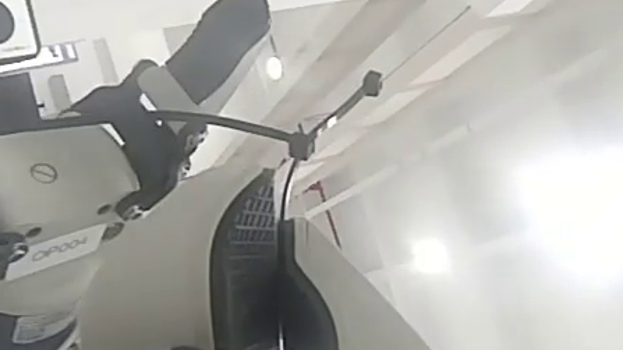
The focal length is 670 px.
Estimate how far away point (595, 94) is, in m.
6.88
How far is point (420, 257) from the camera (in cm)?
896.3
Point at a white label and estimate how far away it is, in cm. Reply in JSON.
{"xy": [70, 247], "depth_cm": 21.9}
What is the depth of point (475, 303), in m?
8.21
